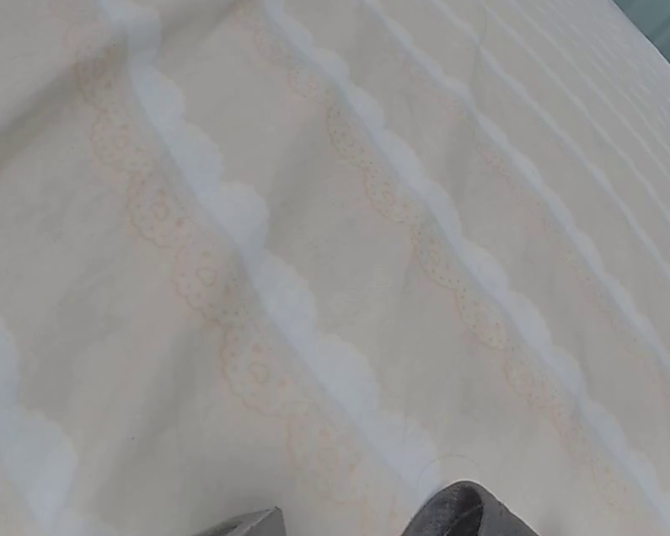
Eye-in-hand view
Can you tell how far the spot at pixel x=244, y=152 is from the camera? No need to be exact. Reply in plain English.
The spot at pixel x=244, y=152 appears at a camera distance of 15 cm.
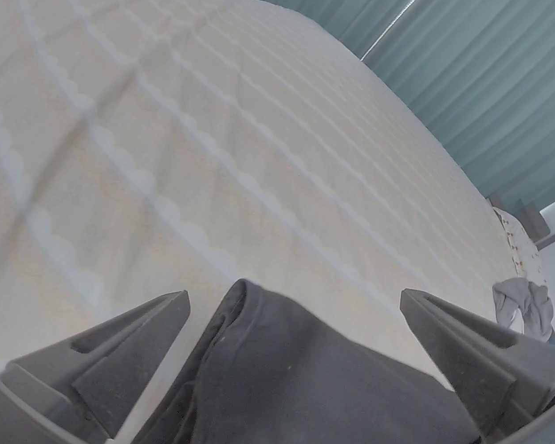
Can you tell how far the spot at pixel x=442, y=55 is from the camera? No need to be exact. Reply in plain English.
The spot at pixel x=442, y=55 appears at a camera distance of 86 cm.
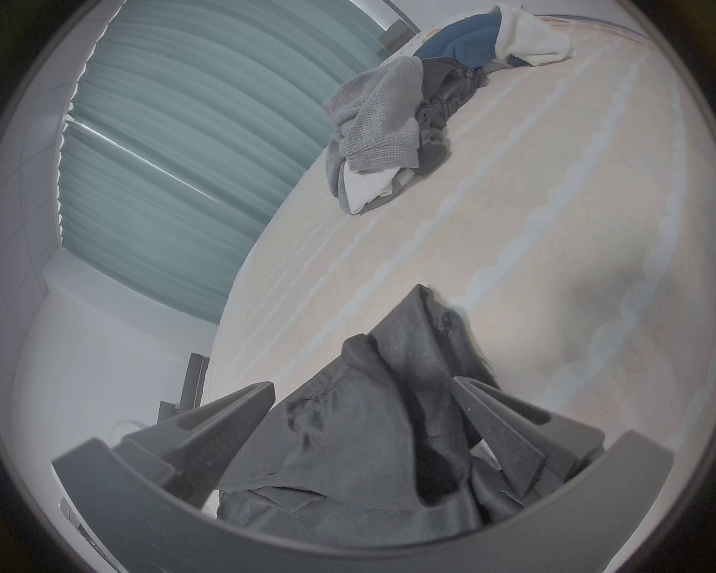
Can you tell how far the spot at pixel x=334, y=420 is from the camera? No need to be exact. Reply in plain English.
The spot at pixel x=334, y=420 appears at a camera distance of 14 cm.
